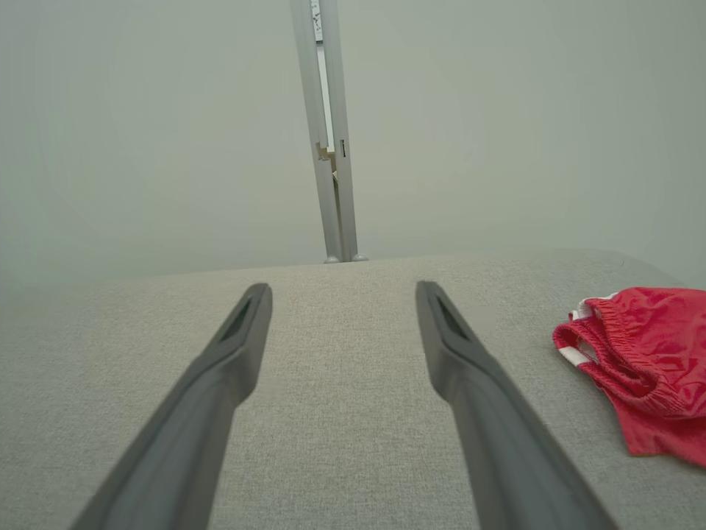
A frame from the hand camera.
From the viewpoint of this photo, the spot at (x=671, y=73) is 665 mm away.
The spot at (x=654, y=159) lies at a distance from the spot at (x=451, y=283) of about 596 mm.
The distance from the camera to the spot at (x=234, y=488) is 248 mm.
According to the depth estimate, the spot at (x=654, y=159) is 735 mm from the camera.
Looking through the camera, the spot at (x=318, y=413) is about 295 mm away.
